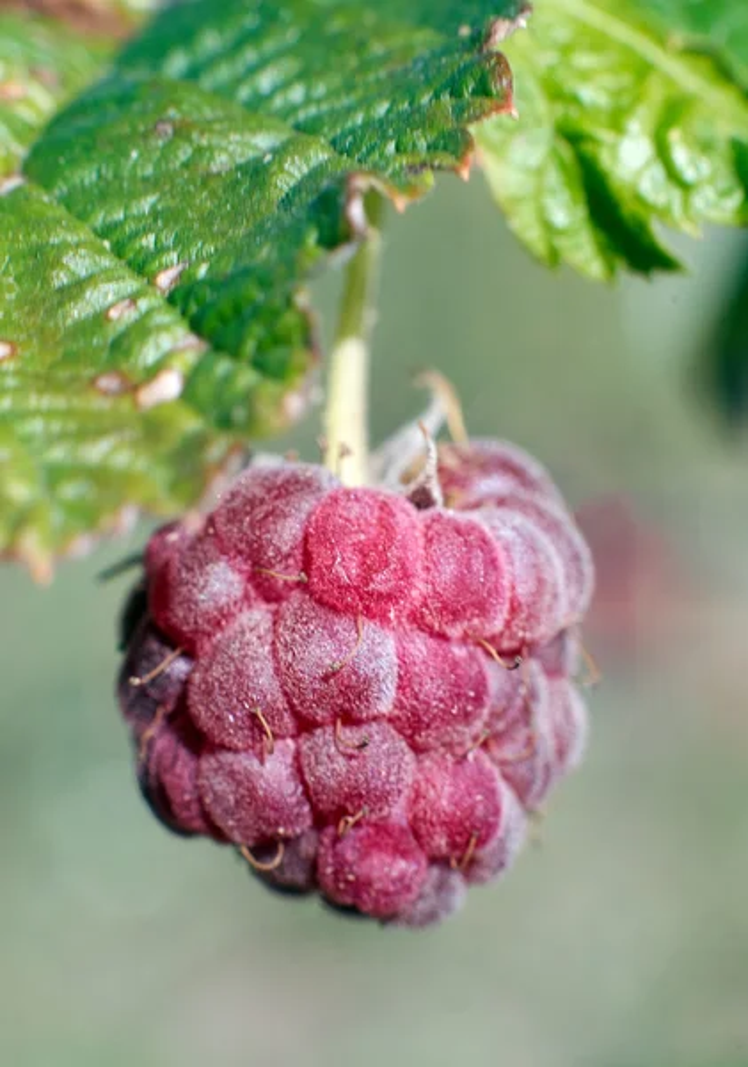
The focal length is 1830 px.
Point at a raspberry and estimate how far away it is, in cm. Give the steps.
Pixel: (363, 676)
Endpoints: (143, 790), (587, 559)
Span in pixels = √((587 − 143)² + (790 − 559)²) = 500 px
Physical span ≈ 1.7 cm
Distance = focal length × physical span ÷ span in pixels = 1830 × 1.7 ÷ 500 = 6.2 cm
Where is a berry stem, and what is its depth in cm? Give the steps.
Pixel: (354, 356)
Endpoints: (343, 481), (372, 192)
Span in pixels = √((372 − 343)² + (481 − 192)²) = 290 px
Physical span ≈ 1.1 cm
Distance = focal length × physical span ÷ span in pixels = 1830 × 1.1 ÷ 290 = 6.9 cm
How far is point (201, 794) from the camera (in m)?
0.063
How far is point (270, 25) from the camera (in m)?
0.072
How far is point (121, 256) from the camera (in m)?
0.060
